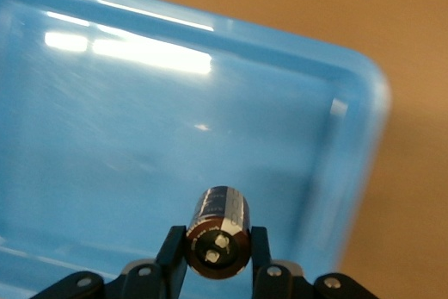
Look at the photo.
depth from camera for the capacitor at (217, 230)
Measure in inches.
6 inches

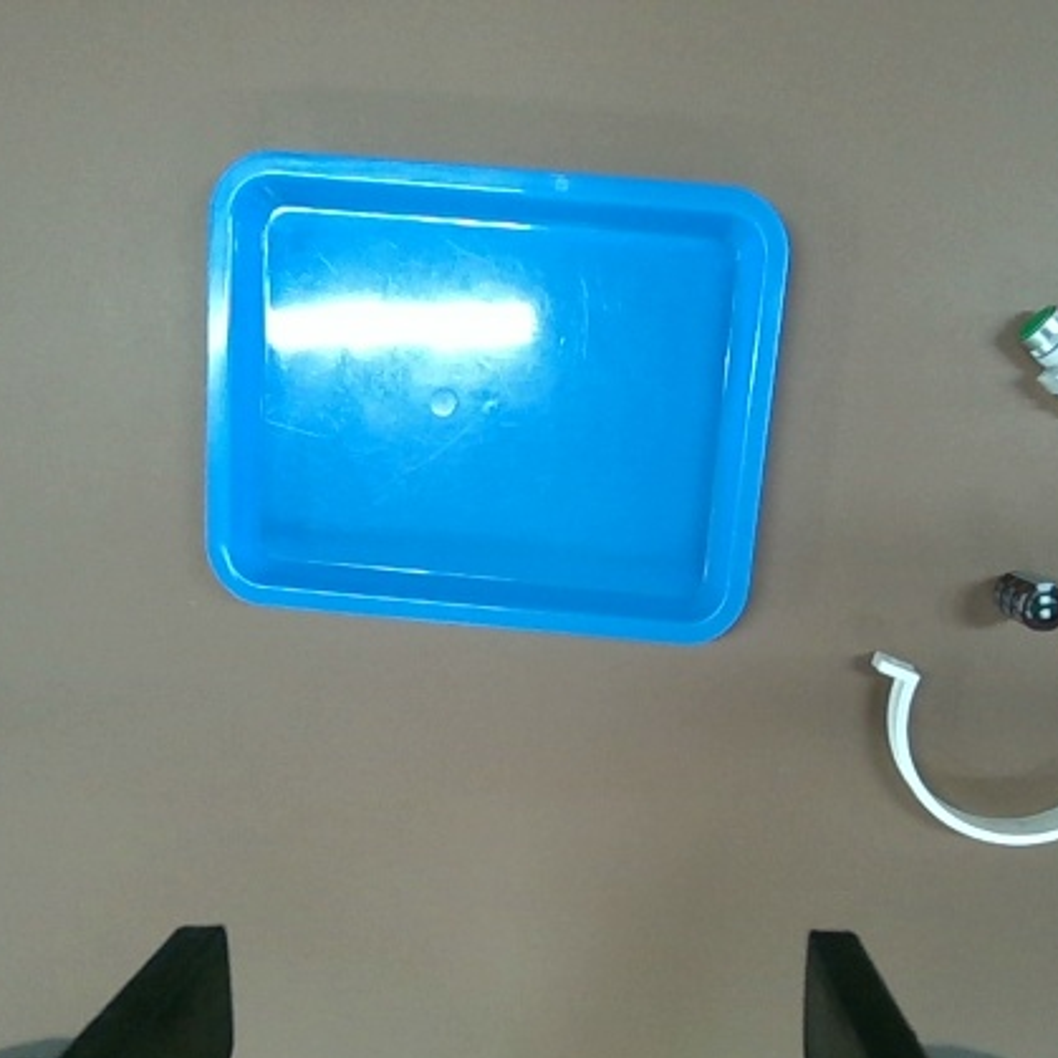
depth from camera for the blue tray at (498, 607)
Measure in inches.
24 inches

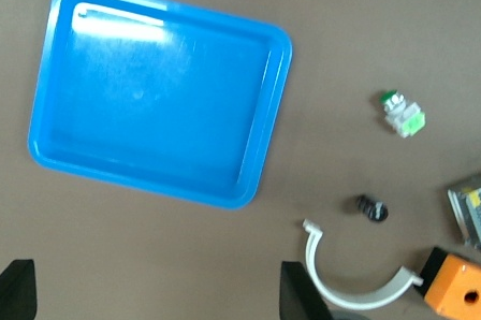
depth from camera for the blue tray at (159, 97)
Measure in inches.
24 inches

